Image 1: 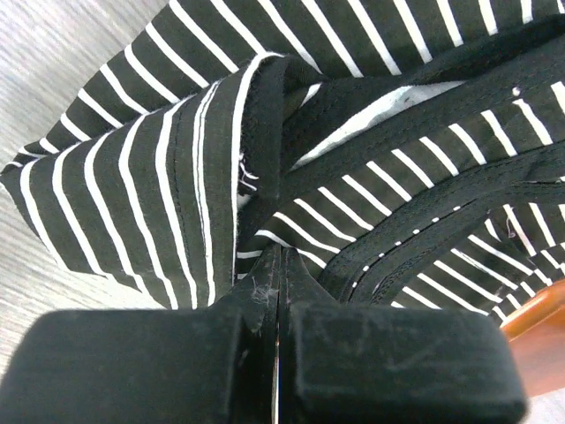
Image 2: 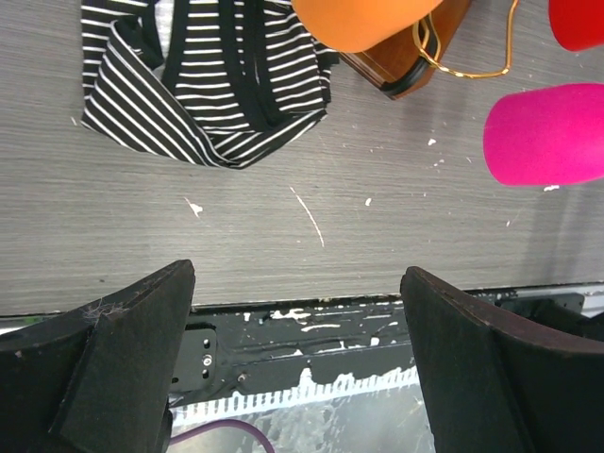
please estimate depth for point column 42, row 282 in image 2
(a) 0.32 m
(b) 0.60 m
a
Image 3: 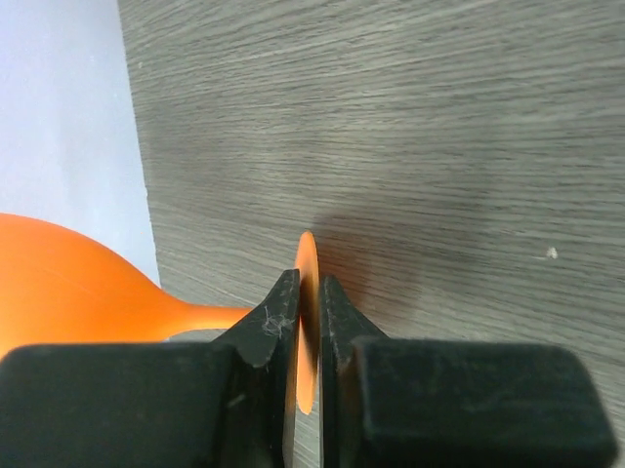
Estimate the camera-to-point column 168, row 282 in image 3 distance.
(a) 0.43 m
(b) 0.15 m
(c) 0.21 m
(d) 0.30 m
d
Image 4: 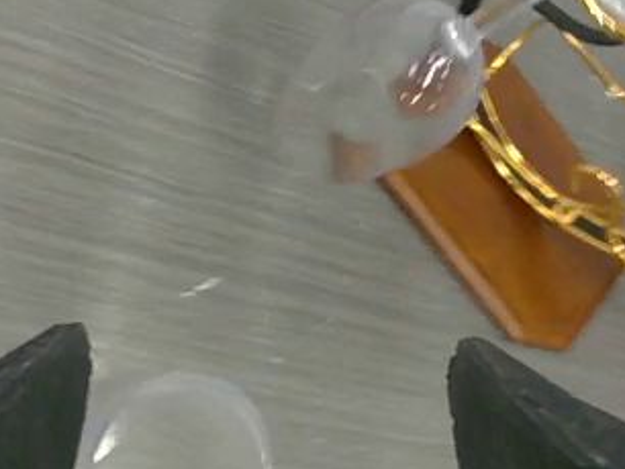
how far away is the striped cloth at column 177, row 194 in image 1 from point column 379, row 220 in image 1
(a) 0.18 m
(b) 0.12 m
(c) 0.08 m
c
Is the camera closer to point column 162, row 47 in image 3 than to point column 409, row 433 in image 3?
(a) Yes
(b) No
b
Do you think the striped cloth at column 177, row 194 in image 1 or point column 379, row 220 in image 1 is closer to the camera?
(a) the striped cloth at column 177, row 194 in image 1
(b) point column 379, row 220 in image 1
a
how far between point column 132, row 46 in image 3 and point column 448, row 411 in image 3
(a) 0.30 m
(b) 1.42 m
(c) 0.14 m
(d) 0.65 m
a
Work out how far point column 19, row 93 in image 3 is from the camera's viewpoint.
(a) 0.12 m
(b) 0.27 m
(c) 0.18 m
b
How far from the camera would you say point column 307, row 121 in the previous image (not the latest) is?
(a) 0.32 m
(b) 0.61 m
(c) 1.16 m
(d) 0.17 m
d
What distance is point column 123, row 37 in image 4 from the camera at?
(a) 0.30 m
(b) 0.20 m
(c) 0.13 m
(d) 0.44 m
d
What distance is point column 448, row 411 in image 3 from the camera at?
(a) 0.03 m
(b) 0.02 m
a
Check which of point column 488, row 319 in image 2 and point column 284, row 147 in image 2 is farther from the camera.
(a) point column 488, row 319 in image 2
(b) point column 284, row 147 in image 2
b
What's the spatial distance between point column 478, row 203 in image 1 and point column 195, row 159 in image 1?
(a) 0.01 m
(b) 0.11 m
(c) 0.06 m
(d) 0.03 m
b
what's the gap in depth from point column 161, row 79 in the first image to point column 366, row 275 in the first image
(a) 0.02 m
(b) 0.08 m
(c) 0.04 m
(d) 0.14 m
c
